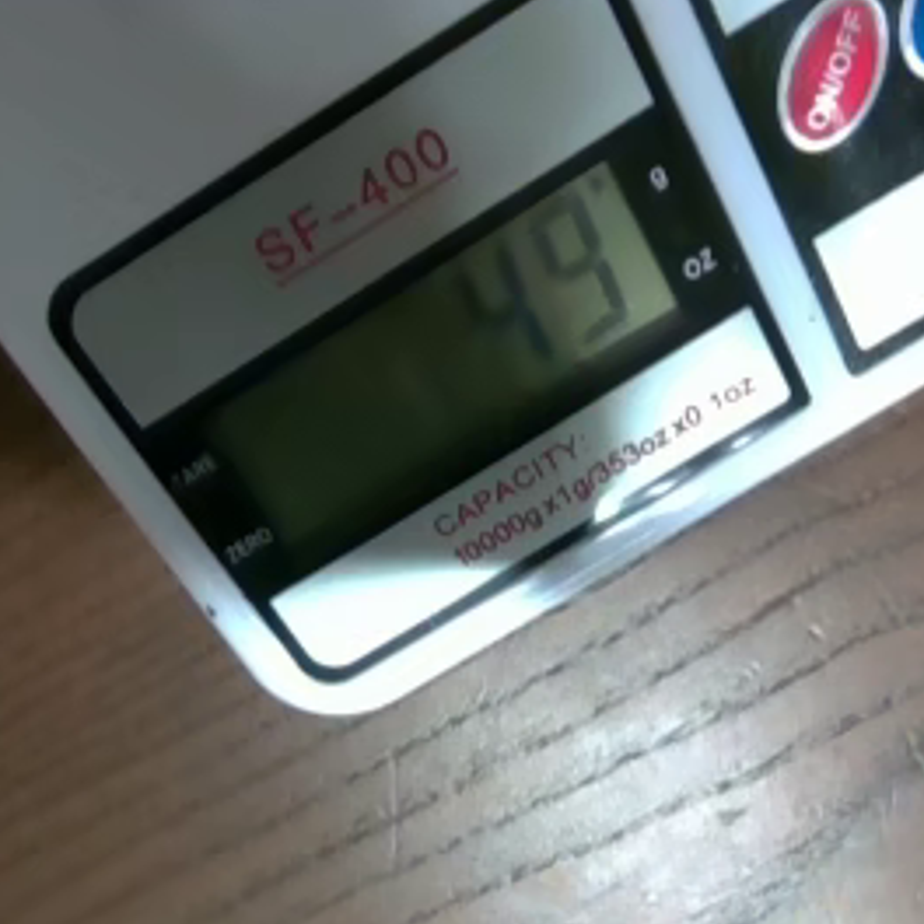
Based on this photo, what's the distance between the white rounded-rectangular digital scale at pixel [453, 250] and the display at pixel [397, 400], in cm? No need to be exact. It's about 2 centimeters.
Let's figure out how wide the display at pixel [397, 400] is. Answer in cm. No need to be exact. Close to 2 centimeters.
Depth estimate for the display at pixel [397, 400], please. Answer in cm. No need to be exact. That's 13 centimeters.
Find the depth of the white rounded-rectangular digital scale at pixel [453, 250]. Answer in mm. The camera is 122 millimeters from the white rounded-rectangular digital scale at pixel [453, 250].
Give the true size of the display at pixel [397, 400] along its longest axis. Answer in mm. Estimated 52 millimeters.
